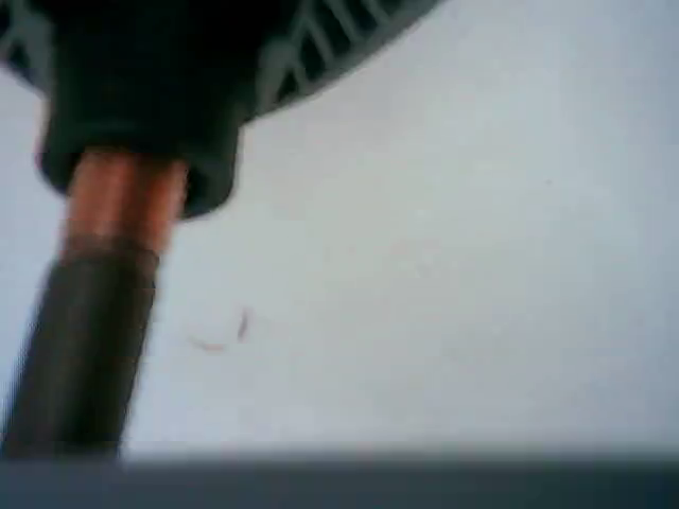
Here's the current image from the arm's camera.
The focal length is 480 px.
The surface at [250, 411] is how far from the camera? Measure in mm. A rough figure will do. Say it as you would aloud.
two hundred three millimetres
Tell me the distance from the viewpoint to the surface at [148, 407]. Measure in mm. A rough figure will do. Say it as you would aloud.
one hundred ninety-eight millimetres
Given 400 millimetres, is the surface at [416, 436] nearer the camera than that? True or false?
true
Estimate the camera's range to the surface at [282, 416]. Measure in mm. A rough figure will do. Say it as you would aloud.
two hundred three millimetres
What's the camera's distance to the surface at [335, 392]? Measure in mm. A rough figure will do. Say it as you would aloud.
two hundred five millimetres
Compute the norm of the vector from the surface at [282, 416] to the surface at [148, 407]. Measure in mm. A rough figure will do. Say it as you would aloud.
fifty-five millimetres
